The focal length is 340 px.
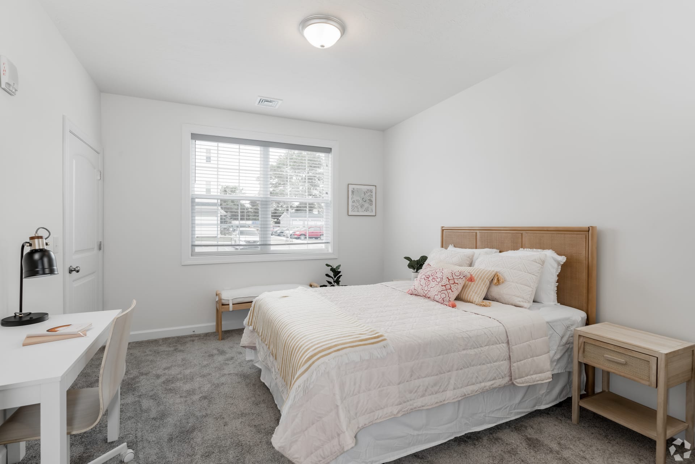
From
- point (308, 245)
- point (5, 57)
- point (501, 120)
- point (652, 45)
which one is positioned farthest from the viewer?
point (308, 245)

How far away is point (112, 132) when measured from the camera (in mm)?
3646

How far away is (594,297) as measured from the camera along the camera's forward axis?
2428mm

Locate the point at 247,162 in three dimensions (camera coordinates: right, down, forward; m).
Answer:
(-1.25, -0.88, 4.30)

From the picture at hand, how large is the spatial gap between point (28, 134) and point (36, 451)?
1.80 m

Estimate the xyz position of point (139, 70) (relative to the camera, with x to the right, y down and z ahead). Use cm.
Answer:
(-187, -146, 309)

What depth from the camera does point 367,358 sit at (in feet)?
5.53

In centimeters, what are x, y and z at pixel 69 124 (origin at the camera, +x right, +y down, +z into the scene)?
(-214, -83, 264)

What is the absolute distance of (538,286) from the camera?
259 cm

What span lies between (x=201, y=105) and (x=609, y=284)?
4290mm

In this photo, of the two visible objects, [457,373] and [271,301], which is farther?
[271,301]

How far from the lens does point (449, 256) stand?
10.4ft

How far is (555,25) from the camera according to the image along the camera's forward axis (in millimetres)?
2402

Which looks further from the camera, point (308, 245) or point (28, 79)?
point (308, 245)

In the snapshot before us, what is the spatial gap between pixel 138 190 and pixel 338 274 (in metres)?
2.57

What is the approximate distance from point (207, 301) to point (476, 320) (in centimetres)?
314

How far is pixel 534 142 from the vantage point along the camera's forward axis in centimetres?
286

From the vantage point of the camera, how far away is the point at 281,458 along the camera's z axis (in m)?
1.84

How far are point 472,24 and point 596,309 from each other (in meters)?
2.20

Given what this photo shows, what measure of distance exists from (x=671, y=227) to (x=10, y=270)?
12.5ft

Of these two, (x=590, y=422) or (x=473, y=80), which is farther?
(x=473, y=80)

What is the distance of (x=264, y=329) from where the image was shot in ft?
8.04

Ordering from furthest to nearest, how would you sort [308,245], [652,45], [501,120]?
[308,245] → [501,120] → [652,45]
